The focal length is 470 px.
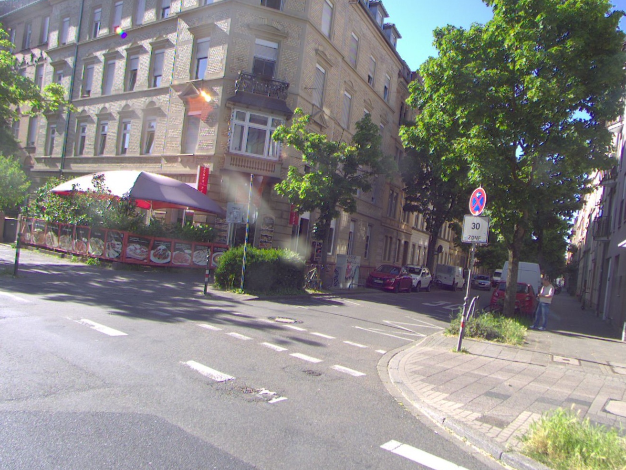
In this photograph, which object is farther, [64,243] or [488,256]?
[488,256]

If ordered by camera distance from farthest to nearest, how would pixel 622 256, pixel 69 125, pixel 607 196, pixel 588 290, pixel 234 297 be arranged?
pixel 588 290, pixel 69 125, pixel 607 196, pixel 622 256, pixel 234 297

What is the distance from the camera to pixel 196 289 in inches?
558

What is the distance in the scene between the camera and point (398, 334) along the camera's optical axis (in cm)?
1052

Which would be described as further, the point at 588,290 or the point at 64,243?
the point at 588,290

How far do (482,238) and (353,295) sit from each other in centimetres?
1054

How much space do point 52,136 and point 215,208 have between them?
18923 mm

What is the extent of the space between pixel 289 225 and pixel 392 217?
1626 cm

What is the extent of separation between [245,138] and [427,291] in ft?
51.6

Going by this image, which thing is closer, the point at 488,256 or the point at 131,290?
the point at 131,290

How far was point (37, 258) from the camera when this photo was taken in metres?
18.0

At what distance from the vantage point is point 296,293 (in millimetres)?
15860

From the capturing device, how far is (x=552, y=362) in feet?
28.2

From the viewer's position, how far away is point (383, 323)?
1209 centimetres

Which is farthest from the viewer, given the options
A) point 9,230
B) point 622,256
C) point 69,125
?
point 69,125

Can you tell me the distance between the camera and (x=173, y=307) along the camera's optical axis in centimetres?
1031

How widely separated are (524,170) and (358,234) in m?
18.4

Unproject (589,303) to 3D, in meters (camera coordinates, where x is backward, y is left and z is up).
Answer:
(-32.16, -19.90, -4.72)

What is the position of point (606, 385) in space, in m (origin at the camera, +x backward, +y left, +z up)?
(-6.94, -4.60, -2.26)

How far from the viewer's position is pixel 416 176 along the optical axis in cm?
2982

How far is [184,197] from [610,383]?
17279 mm

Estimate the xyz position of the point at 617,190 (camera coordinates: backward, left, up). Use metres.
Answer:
(-22.14, -14.98, 2.12)

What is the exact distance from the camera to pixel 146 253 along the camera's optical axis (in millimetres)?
17054
